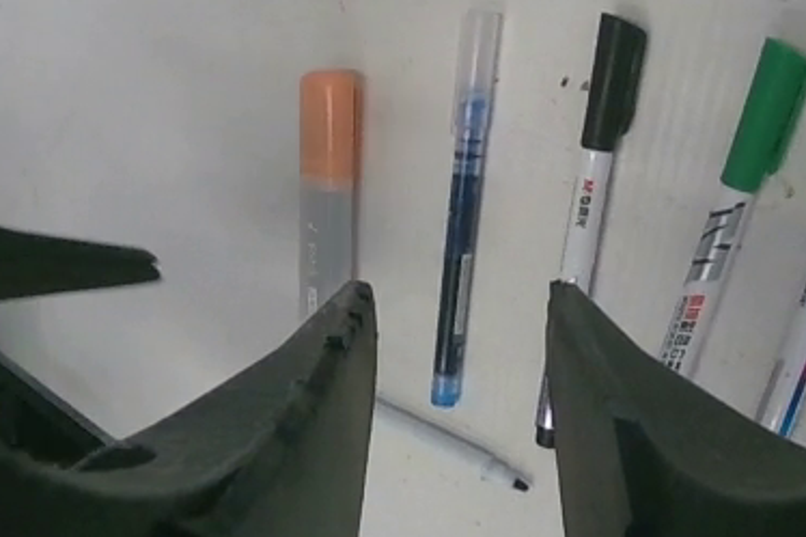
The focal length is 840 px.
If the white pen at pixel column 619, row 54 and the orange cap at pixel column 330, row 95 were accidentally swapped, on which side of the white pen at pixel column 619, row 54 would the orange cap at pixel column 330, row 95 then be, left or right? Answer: Right
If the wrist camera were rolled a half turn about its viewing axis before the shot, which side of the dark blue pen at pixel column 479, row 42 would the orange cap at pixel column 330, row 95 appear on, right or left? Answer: Right
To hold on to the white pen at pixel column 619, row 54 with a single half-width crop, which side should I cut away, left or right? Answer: Left
